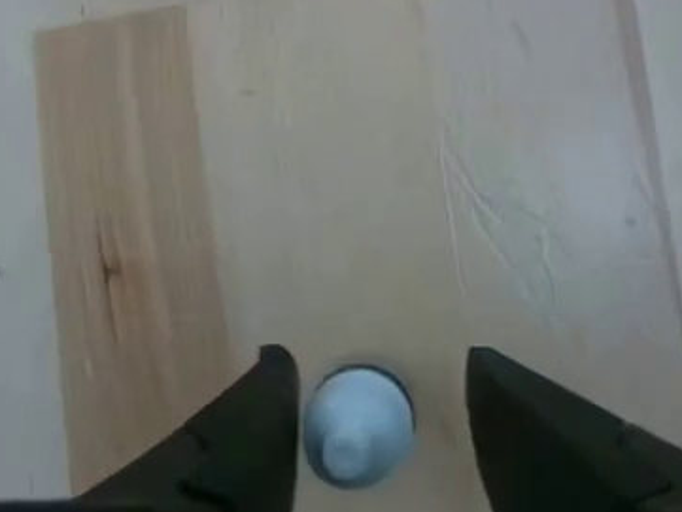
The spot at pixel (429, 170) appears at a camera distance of 131 millimeters.
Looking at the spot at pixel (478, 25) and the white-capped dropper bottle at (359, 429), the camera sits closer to the white-capped dropper bottle at (359, 429).
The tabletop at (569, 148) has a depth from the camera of 129 millimeters.
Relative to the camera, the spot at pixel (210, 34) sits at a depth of 138 millimeters.
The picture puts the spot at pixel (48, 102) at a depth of 141 millimeters.
